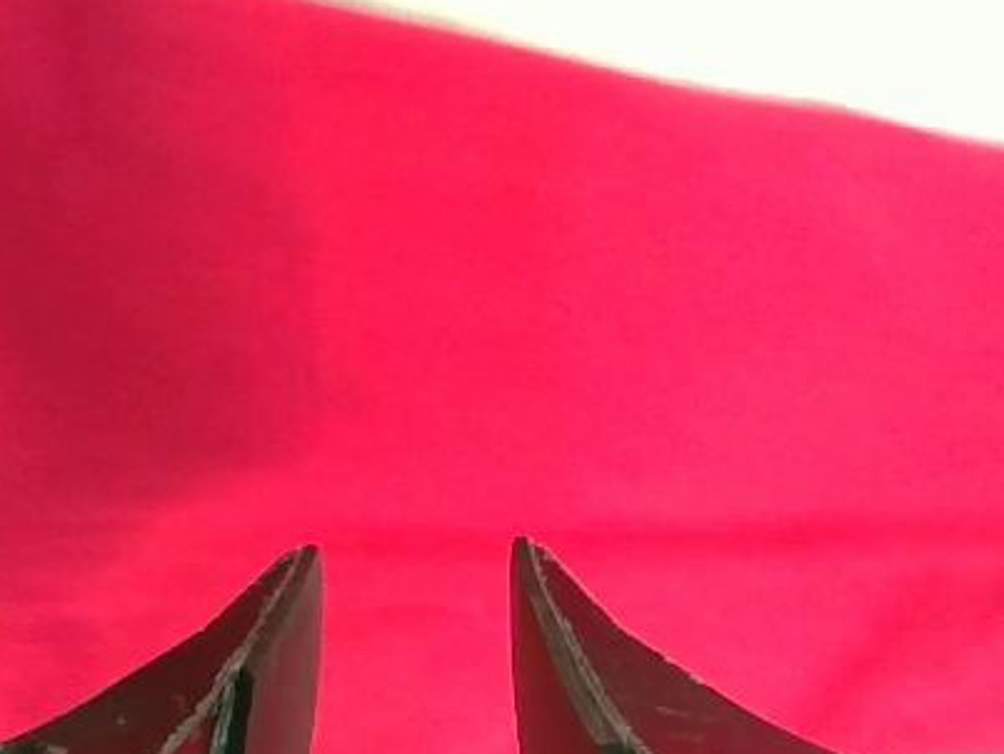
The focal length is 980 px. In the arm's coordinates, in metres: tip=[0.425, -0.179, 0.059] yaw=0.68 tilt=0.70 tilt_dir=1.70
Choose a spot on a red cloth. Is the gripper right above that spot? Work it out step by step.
Red cloth: at (193, 278)
Going straight down, the gripper lands at: (333, 497)
Offset right in the picture ~ -0.023 m
Offset up in the picture ~ 0.043 m
Picture right, in the arm's axes = (cos(yaw), sin(yaw)) = (cos(0.68), sin(0.68)) = (0.778, 0.629)
Picture up, in the arm's axes = (-sin(yaw), cos(yaw)) = (-0.629, 0.778)
Move = offset right * picture right + offset up * picture up = -0.023 * (0.778, 0.629) + 0.043 * (-0.629, 0.778) = (-0.045, 0.019) m
Goal = tip + move = (0.425, -0.179) + (-0.045, 0.019) = (0.380, -0.160) m
Length of the move = sqrt((-0.045)**2 + 0.019**2) = 0.049 m
Lined up (within 0.02 m)? 0.049 >= 0.02, so no
